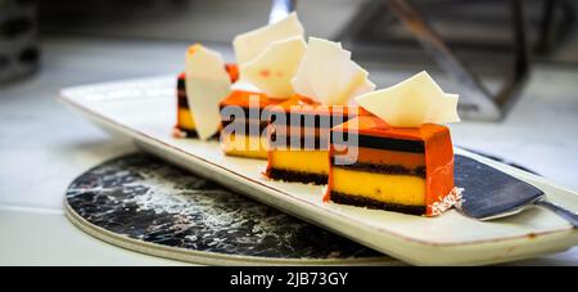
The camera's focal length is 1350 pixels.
Operator: Does the black stone serving board near column 235, row 219 lie beyond 1 metre of the camera?
Robot: Nope.
Operator: Give me the range from the camera to the white chocolate shard near column 411, row 103.
Robot: ~0.756 metres.
Operator: How much distance separates the camera from the layered cake slice near column 314, row 112?
Robot: ~0.813 metres.
Operator: distance camera the surface at column 412, row 102
Robot: ~0.756 metres.
Operator: If I drew a straight line from the white chocolate shard near column 411, row 103 to the layered cake slice near column 314, row 112, how long would it be?
Robot: ~0.079 metres.
Operator: Need depth of the surface at column 398, row 239 from the camera.
Robot: ~0.705 metres.
Operator: Say how far the surface at column 18, row 139 is from the black stone serving board near column 235, row 219.
Robot: ~0.318 metres.
Operator: Which one is closer up, the surface at column 347, row 192 or the surface at column 18, row 139?
Robot: The surface at column 347, row 192.
